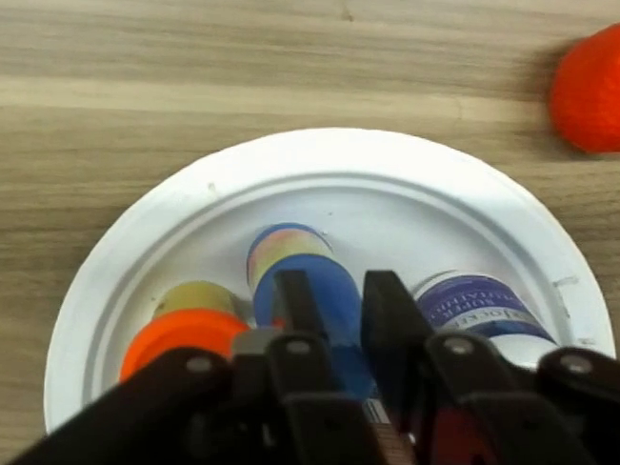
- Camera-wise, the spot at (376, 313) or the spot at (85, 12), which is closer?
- the spot at (376, 313)
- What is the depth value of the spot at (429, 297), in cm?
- 26.8 cm
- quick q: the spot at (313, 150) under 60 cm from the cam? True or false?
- true
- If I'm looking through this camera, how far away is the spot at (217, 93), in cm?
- 25.7 cm
